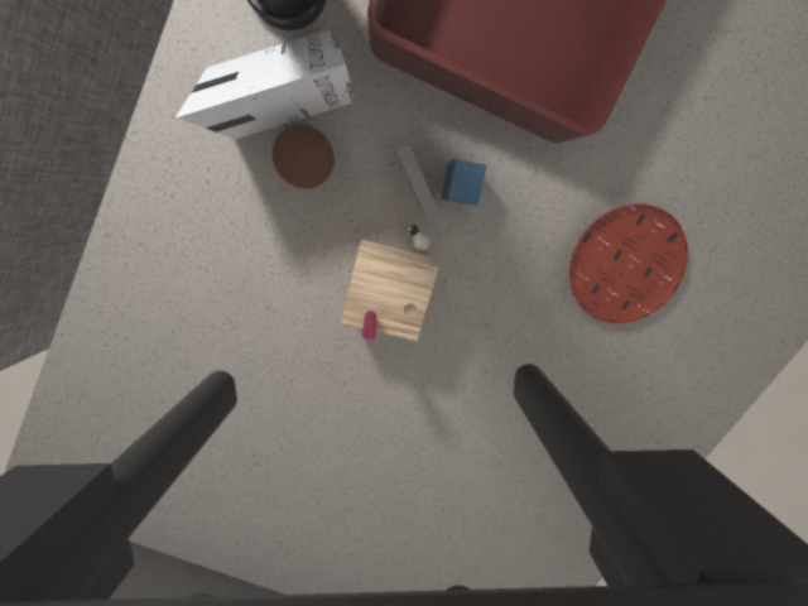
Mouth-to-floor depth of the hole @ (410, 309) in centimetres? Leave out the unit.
0.5
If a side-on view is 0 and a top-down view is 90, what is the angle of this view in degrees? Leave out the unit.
74
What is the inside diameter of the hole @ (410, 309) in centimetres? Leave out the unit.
1.5
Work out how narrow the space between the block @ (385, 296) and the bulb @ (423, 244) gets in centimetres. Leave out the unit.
0.5
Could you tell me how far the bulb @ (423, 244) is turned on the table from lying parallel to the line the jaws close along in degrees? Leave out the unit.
60
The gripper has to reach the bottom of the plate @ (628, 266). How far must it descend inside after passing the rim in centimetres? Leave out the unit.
1.1
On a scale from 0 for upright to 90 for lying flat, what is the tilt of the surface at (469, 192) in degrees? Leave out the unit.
90
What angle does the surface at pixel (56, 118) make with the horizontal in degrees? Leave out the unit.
90
